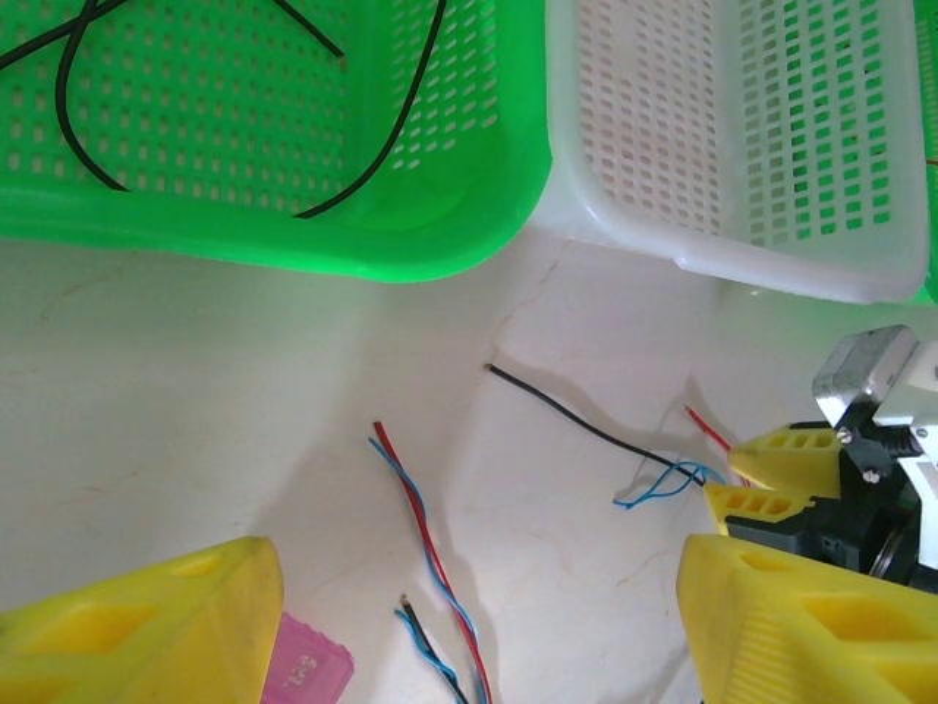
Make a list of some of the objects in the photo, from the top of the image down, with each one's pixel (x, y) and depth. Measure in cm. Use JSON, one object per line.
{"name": "green plastic basket", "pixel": [222, 120], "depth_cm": 23.9}
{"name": "white plastic basket", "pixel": [778, 144], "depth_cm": 37.6}
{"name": "black wire", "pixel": [88, 163], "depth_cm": 21.0}
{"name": "pink plastic piece", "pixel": [305, 666], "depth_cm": 21.8}

